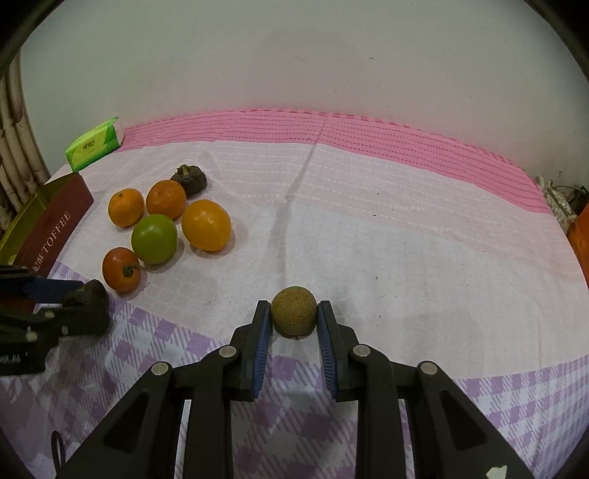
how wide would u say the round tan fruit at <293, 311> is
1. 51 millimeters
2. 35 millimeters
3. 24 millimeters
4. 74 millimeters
3.
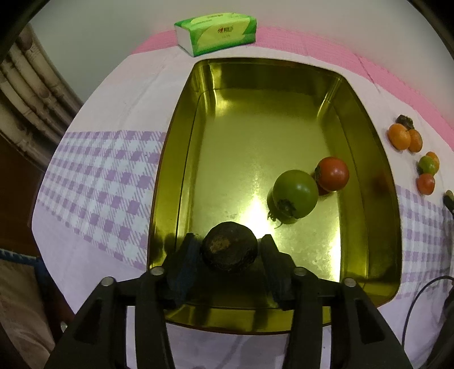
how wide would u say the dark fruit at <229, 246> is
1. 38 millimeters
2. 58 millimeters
1.
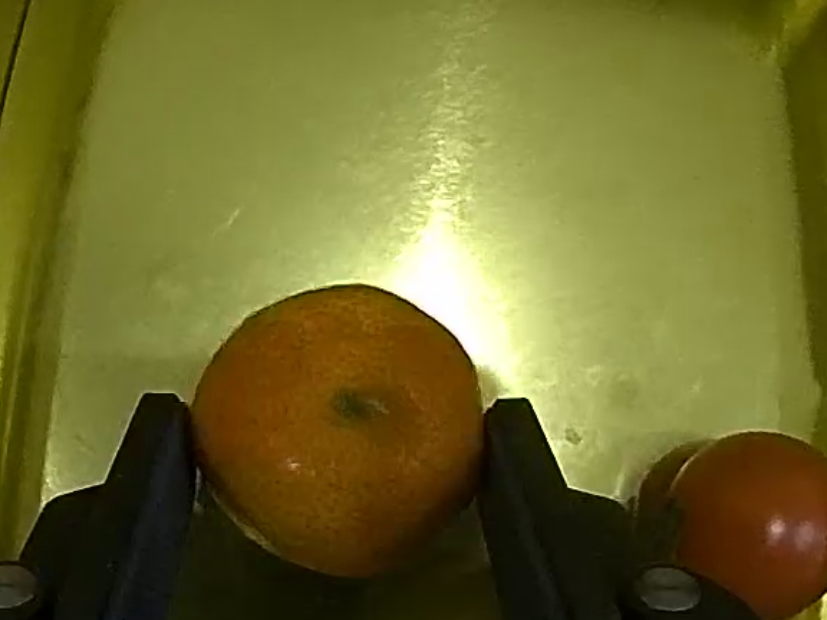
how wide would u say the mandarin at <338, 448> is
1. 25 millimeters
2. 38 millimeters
2.
